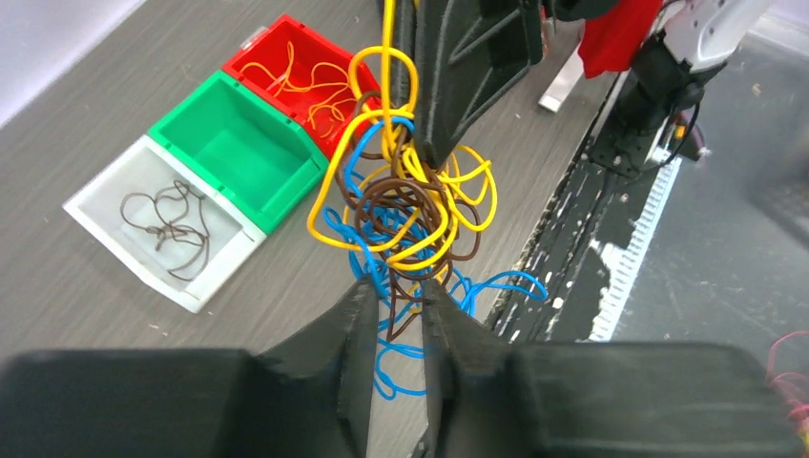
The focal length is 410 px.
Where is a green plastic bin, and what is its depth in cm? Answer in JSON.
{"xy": [248, 150], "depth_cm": 56.5}
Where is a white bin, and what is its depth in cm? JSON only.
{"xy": [147, 169], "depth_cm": 50.0}
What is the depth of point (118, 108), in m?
0.586
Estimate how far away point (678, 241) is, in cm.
53.8
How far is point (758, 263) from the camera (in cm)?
53.1
